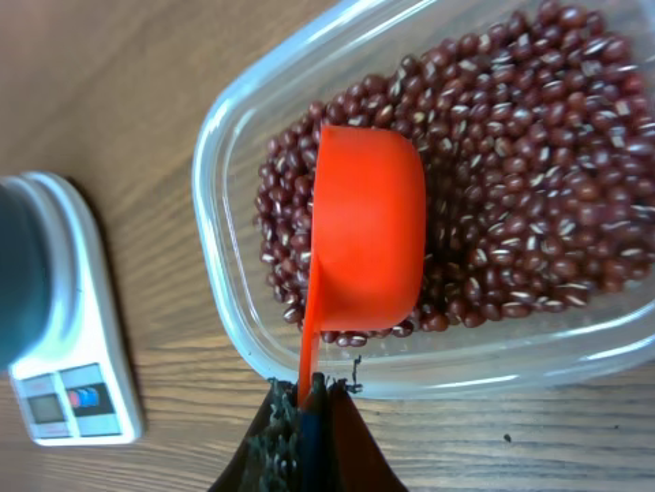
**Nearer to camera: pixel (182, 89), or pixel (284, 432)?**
Pixel (284, 432)

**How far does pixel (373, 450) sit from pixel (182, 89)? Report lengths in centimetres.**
27.0 centimeters

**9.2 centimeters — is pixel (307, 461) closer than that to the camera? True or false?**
True

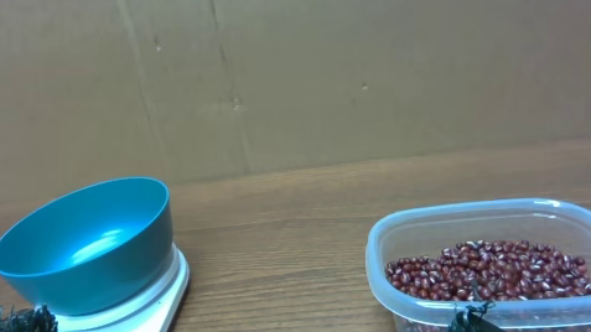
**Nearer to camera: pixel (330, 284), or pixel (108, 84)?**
Pixel (330, 284)

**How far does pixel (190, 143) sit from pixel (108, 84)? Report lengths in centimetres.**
15.9 centimeters

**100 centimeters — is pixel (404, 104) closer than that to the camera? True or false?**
True

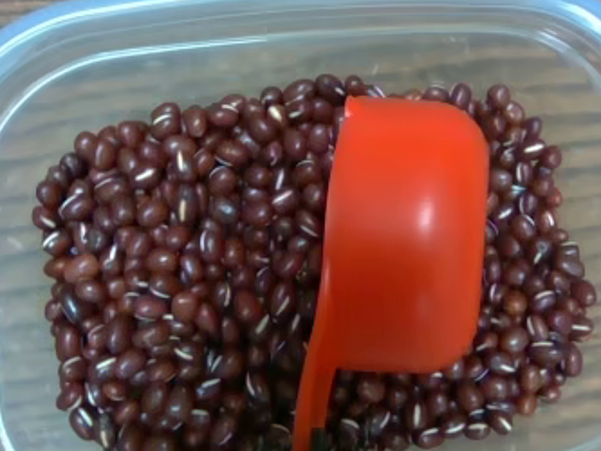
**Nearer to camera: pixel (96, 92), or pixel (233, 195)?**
Pixel (233, 195)

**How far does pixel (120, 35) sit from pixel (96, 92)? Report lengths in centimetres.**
6.9 centimeters

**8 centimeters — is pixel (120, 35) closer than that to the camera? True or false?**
False

